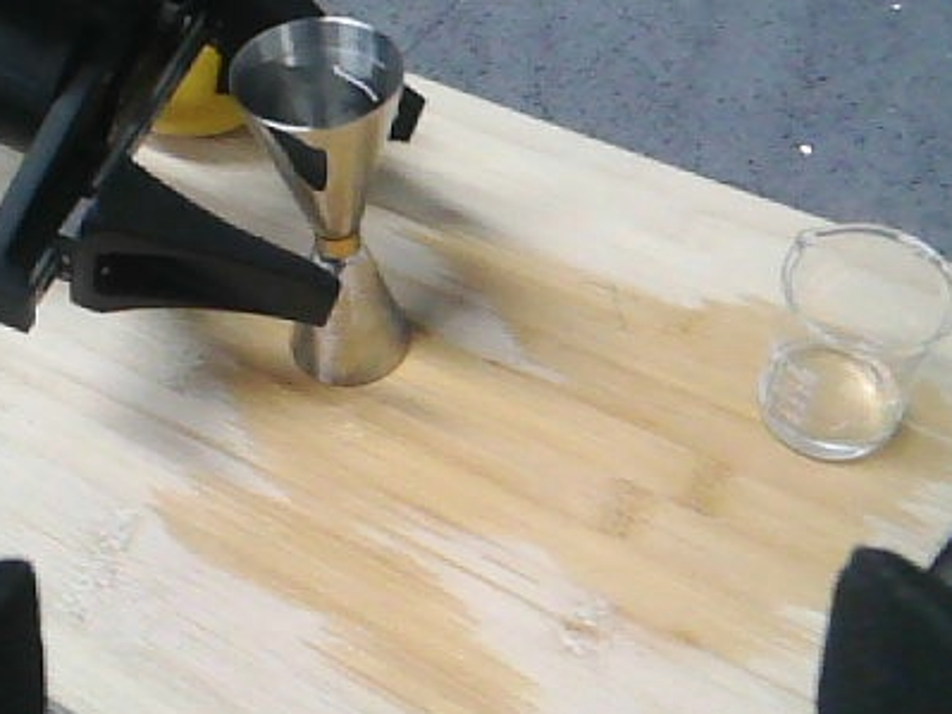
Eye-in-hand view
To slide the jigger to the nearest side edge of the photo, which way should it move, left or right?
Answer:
Left.
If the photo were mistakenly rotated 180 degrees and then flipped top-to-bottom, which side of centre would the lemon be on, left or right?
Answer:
Right.
